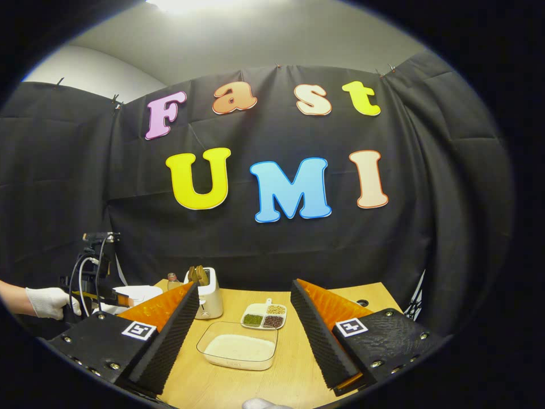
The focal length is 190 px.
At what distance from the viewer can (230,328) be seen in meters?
0.469

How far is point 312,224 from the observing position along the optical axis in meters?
0.790

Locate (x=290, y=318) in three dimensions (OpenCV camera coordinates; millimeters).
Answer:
(84, 454, 529)

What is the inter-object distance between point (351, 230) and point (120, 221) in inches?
47.75

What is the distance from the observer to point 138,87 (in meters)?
1.368

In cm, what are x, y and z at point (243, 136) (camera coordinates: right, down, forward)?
(-12.3, -35.7, 78.8)

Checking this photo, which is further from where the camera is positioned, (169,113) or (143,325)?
(169,113)

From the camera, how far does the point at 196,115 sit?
79.1cm

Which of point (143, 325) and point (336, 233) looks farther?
point (336, 233)

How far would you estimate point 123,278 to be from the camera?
2.467 feet

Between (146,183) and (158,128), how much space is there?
0.362 meters

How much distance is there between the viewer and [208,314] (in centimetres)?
49.8

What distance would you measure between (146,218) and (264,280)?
0.708 m

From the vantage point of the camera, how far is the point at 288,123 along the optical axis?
78.6 cm

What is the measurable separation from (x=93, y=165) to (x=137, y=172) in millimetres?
369

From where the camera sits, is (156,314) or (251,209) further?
(251,209)

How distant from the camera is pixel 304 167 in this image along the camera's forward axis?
2.590 feet

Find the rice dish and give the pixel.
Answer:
(238, 347)
